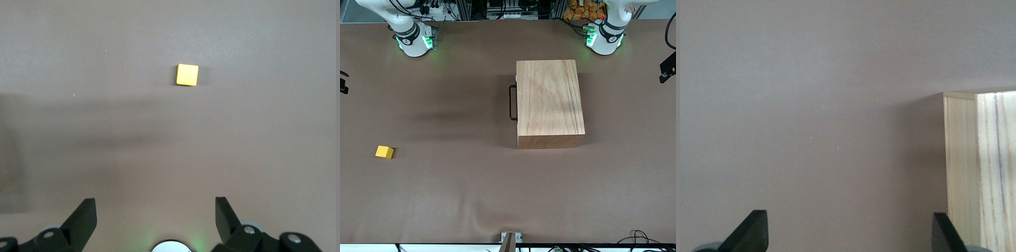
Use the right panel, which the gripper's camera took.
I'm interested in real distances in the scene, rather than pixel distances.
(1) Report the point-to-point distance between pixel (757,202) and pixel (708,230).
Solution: About 0.14 m
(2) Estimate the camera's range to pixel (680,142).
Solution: About 0.68 m
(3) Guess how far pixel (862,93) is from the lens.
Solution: About 0.63 m
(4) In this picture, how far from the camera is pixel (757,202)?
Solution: About 0.68 m
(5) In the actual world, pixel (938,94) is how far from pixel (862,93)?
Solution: About 0.17 m
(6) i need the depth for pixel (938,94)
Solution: About 0.62 m
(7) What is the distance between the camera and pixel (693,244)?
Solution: About 0.71 m
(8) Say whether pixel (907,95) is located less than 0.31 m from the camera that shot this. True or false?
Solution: False
